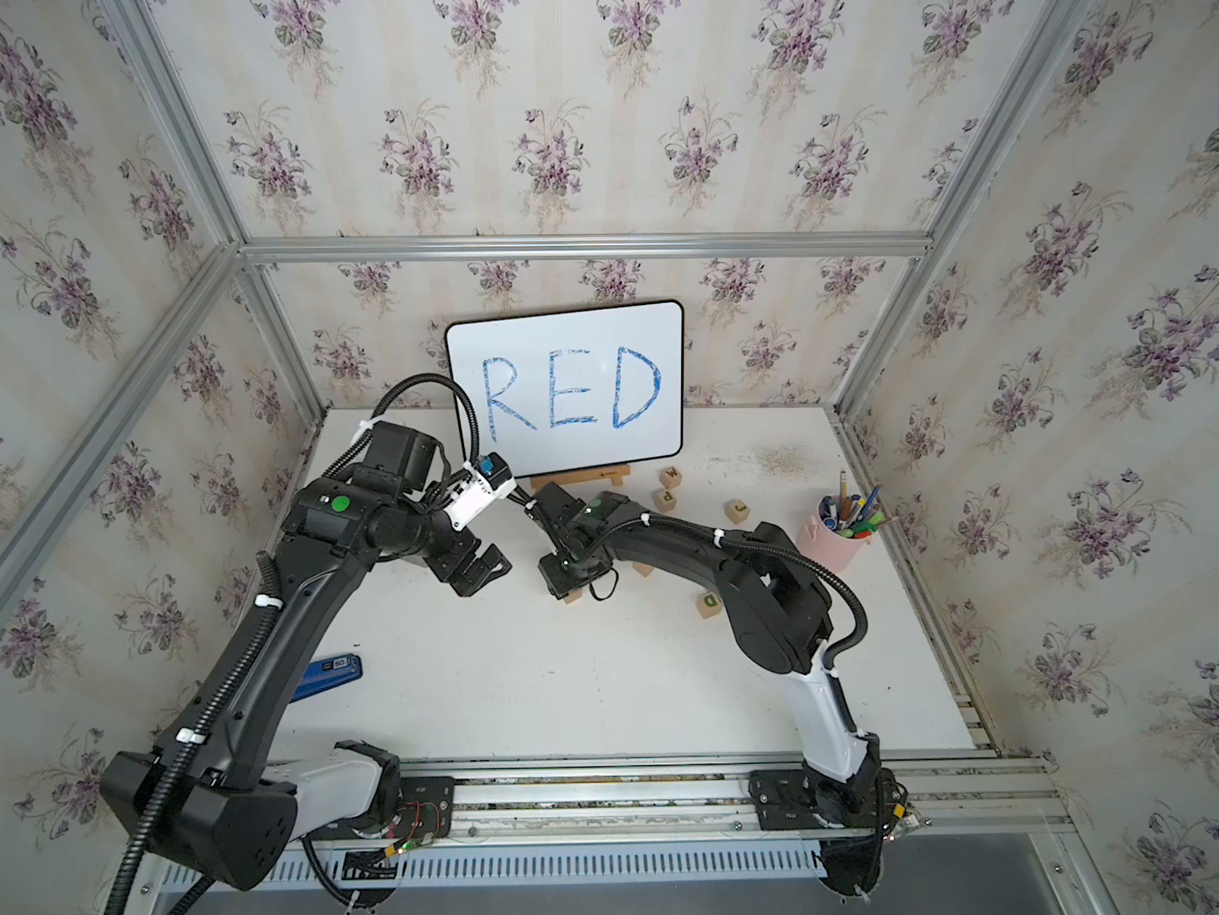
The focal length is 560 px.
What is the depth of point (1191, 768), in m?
0.605
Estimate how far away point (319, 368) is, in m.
1.168
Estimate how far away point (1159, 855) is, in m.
0.637
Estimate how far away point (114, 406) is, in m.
0.681
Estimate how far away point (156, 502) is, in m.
0.792
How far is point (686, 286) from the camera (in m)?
1.060
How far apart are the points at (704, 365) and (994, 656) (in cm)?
70.6
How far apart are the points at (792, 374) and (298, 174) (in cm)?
101.6
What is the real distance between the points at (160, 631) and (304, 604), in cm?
53.6
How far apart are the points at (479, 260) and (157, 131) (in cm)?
48.6
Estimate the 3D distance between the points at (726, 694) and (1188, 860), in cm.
50.4
